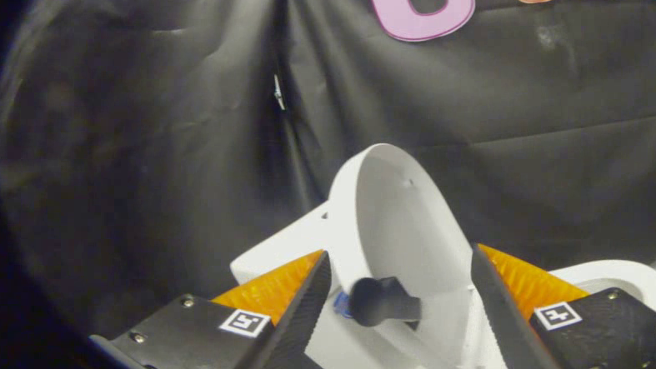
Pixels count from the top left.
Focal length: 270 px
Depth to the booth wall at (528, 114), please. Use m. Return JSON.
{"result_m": 0.505}
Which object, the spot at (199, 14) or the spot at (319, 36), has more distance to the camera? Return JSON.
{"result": "spot at (319, 36)"}
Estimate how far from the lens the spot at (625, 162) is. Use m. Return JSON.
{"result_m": 0.380}
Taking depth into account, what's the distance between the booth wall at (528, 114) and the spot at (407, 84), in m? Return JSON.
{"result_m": 0.330}
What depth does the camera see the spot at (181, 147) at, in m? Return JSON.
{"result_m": 0.614}
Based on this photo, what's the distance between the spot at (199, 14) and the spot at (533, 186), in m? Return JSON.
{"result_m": 1.062}
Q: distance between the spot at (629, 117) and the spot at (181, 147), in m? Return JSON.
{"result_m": 1.143}
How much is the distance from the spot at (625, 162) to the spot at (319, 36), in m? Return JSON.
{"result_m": 0.973}
